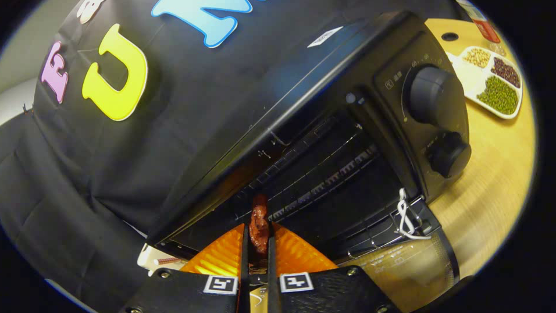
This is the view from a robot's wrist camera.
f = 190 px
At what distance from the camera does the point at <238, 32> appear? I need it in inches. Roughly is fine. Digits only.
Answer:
13
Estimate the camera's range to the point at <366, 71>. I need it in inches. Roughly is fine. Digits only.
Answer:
3
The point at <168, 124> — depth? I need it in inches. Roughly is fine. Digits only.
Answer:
18
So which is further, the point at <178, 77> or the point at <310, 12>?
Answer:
point at <178, 77>
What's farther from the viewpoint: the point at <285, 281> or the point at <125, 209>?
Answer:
point at <125, 209>
